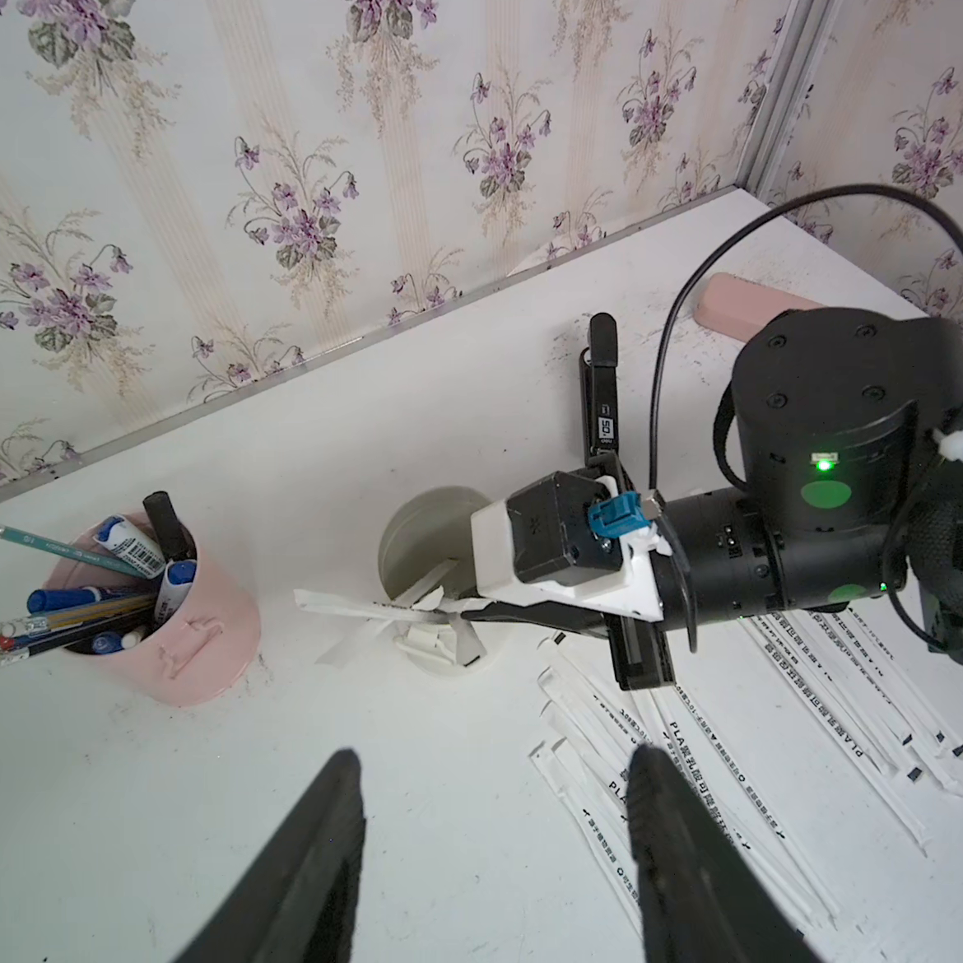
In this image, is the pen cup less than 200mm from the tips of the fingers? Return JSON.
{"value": false}

